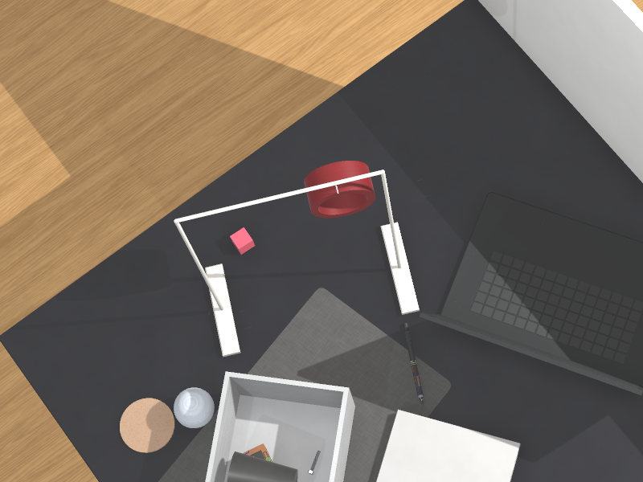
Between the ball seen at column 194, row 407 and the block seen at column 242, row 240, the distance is 31 cm.
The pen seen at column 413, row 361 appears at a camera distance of 279 cm.
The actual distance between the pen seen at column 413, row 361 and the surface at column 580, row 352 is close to 27 cm.
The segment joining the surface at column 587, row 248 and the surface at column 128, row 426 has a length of 82 cm.
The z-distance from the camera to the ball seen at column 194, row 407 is 275 cm.
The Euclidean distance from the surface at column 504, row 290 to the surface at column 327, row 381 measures 33 cm.
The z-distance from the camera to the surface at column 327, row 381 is 281 cm.
